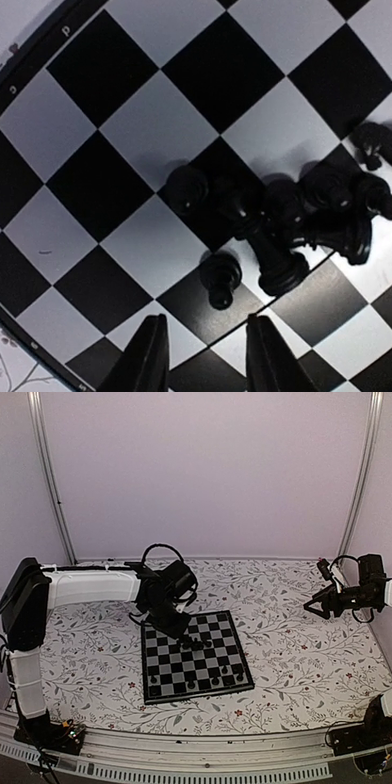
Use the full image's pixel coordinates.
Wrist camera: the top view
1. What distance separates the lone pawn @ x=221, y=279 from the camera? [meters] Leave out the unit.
0.12
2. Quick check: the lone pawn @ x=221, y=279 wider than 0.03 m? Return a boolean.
false
